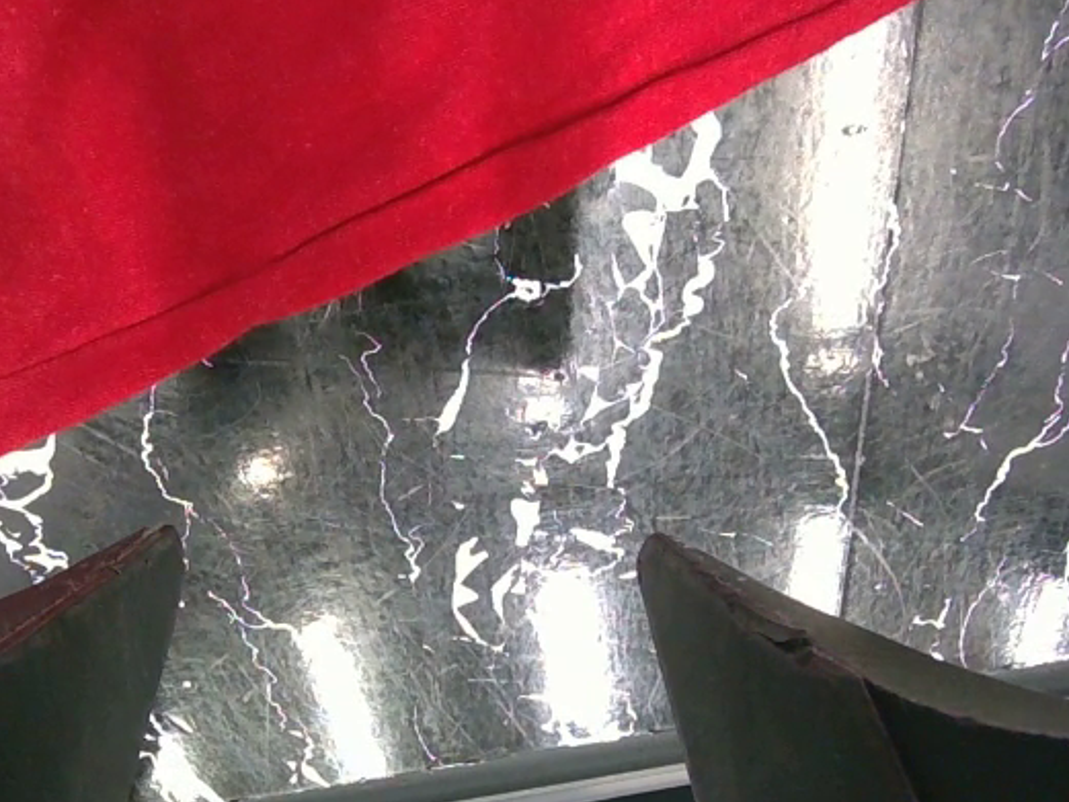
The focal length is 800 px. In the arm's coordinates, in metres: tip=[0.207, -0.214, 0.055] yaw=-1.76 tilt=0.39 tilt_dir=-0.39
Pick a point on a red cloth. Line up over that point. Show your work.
Red cloth: at (56, 171)
Going straight down, the gripper lands at: (398, 439)
Gap right in the picture ≈ -0.065 m
Gap up in the picture ≈ 0.062 m
Picture right, in the arm's axes = (cos(yaw), sin(yaw)) = (cos(-1.76), sin(-1.76)) = (-0.188, -0.982)
Picture up, in the arm's axes = (-sin(yaw), cos(yaw)) = (0.982, -0.188)
Move = gap right × picture right + gap up × picture up = -0.065 × (-0.188, -0.982) + 0.062 × (0.982, -0.188) = (0.073, 0.052) m
New position = tip + move = (0.207, -0.214) + (0.073, 0.052) = (0.280, -0.162) m
Distance to move = √(0.073² + 0.052²) = 0.090 m
Lined up already (within 0.02 m)? 0.090 ≥ 0.02, so no
